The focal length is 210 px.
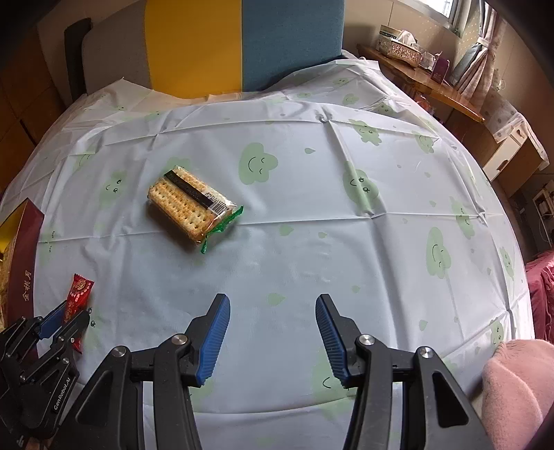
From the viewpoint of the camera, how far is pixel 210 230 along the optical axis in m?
0.180

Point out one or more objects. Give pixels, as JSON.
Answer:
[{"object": "pink sleeve", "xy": [516, 384]}, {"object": "maroon box", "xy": [21, 262]}]

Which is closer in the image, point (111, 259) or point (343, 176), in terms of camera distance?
point (111, 259)

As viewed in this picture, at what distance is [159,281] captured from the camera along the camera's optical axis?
6.68 inches

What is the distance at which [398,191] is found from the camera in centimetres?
22.5

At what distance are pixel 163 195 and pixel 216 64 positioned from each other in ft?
2.328

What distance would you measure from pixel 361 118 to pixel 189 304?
363mm

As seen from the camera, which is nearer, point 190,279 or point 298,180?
point 190,279

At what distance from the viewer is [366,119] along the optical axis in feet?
0.958

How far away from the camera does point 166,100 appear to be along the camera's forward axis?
1.849 feet

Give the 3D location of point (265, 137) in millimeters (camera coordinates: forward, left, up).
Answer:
(253, 8, 136)

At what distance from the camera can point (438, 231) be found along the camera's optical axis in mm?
204

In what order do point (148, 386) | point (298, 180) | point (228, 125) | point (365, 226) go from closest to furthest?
point (148, 386), point (365, 226), point (298, 180), point (228, 125)

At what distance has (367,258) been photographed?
187 mm

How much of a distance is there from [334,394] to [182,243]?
0.614 feet

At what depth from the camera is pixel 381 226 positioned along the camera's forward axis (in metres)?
0.202

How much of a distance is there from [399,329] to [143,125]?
44.5 cm

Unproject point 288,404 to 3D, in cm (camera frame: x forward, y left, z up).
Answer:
(12.9, -1.3, -12.5)
